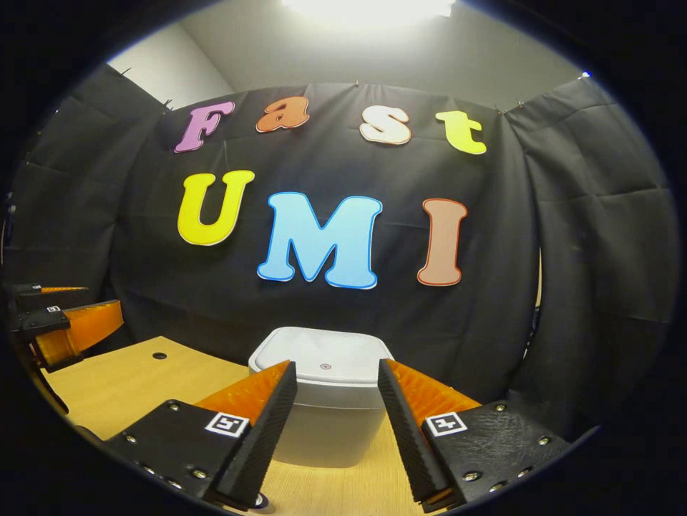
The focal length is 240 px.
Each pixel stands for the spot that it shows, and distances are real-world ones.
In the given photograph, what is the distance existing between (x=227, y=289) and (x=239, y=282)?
52 millimetres

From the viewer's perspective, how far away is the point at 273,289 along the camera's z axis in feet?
2.134

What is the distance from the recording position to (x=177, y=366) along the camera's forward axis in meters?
0.497

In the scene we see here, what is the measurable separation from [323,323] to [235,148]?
77.4 cm

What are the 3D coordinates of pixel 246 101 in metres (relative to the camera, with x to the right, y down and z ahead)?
(-0.424, -0.801, 0.715)

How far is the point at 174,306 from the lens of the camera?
0.658 m

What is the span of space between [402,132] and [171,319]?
1152 mm

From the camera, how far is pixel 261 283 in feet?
2.144

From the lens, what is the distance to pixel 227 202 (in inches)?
26.39

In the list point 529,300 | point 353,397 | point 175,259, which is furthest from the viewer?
point 175,259

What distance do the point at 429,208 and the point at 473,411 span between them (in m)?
0.656

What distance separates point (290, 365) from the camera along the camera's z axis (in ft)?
0.467

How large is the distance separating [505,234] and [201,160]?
3.712ft

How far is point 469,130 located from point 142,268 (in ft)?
4.675

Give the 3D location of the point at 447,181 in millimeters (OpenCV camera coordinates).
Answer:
(334, -278, 639)

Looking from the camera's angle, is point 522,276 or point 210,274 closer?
point 522,276

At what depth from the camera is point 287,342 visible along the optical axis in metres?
0.336

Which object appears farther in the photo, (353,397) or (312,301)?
(312,301)

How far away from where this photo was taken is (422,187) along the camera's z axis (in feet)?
2.108

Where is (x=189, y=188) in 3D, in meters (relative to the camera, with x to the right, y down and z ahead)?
(-0.574, -0.303, 0.672)

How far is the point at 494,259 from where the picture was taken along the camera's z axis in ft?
1.993

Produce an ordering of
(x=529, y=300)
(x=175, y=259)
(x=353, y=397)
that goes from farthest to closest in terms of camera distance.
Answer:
(x=175, y=259)
(x=529, y=300)
(x=353, y=397)
